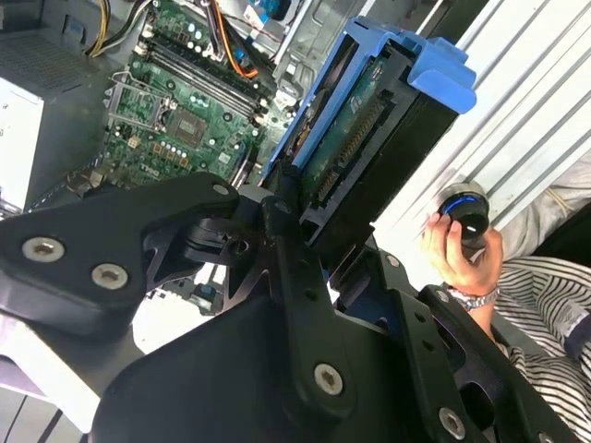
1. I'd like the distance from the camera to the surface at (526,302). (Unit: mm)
The surface at (526,302) sits about 804 millimeters away.
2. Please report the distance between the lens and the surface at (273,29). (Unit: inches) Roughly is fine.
Its depth is about 14 inches.
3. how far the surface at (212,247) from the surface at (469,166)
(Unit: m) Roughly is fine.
About 0.46 meters.
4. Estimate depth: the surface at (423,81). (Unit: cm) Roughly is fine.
Close to 9 centimeters.
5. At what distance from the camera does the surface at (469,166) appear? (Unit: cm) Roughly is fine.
Maybe 48 centimeters.
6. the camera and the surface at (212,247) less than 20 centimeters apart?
Yes.
